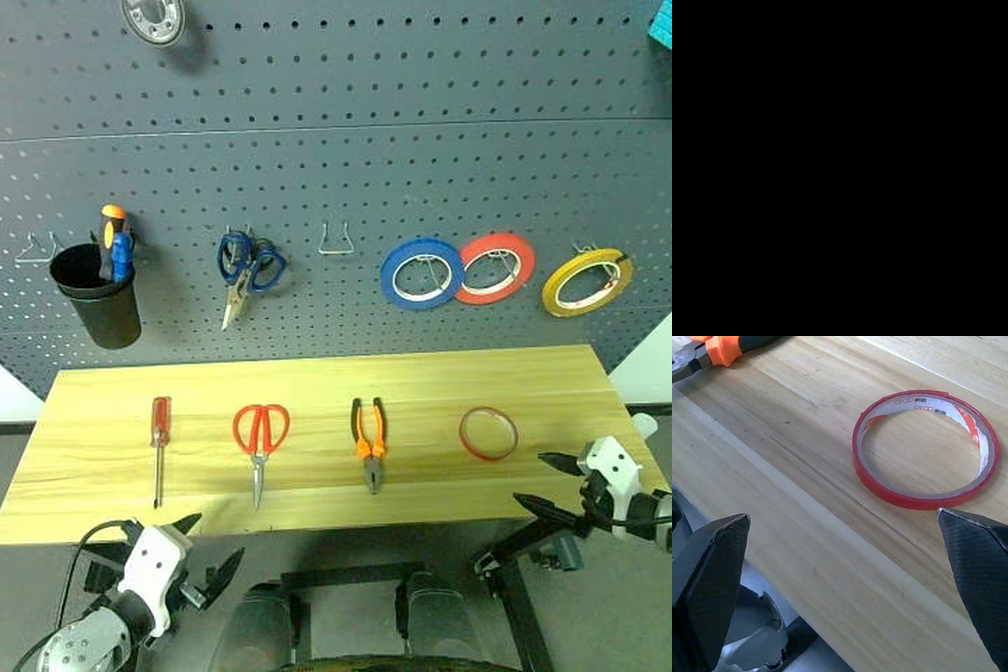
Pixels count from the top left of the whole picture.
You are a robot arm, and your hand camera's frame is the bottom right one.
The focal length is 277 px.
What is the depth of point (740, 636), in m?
0.371
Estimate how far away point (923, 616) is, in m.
0.139
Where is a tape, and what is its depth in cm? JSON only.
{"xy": [925, 448], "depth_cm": 18.0}
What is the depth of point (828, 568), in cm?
15.5
